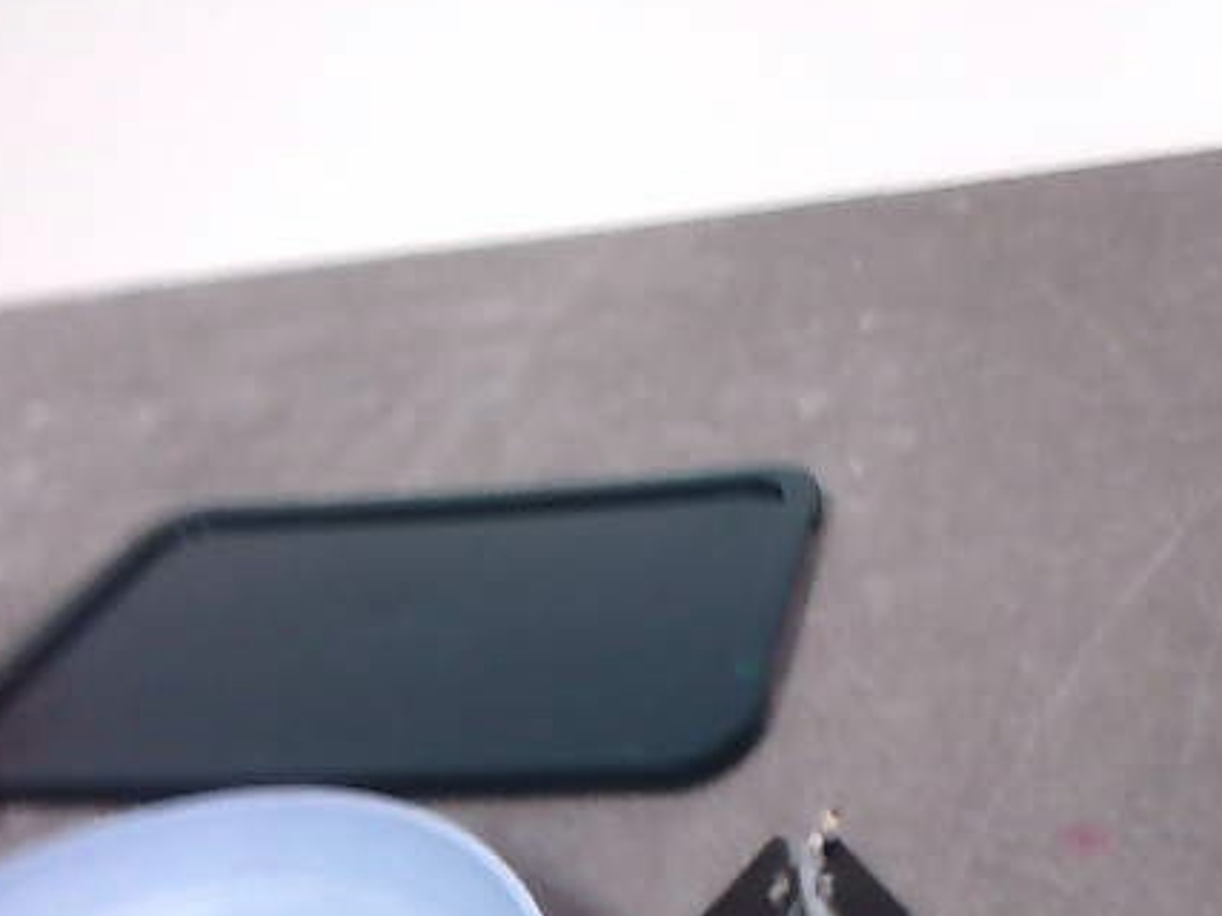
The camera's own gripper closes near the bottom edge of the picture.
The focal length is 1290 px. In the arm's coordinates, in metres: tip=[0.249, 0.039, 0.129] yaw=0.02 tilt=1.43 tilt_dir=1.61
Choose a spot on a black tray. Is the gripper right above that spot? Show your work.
Black tray: pixel (548, 639)
Spot straight below the gripper: below the picture
Error right in the picture ≈ -0.091 m
Error up in the picture ≈ 0.237 m
Picture right, in the arm's axes = (cos(yaw), sin(yaw)) = (cos(0.02), sin(0.02)) = (1.000, 0.020)
Picture up, in the arm's axes = (-sin(yaw), cos(yaw)) = (-0.020, 1.000)
Move = error right × picture right + error up × picture up = -0.091 × (1.000, 0.020) + 0.237 × (-0.020, 1.000) = (-0.096, 0.235) m
Target = tip + move = (0.249, 0.039) + (-0.096, 0.235) = (0.153, 0.274) m
Length of the move = √((-0.096)² + 0.235²) = 0.254 m
Lined up (within 0.02 m)? 0.254 ≥ 0.02, so no
